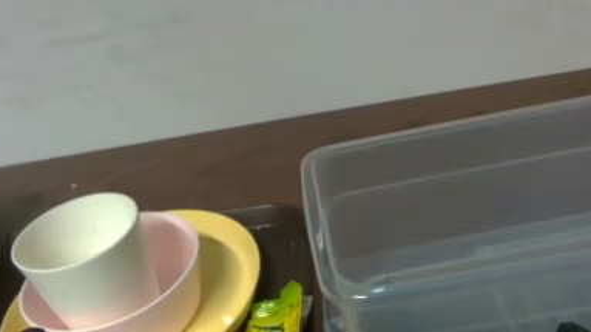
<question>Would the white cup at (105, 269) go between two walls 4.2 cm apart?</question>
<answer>no</answer>
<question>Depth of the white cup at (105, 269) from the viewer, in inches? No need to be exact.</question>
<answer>about 11 in</answer>
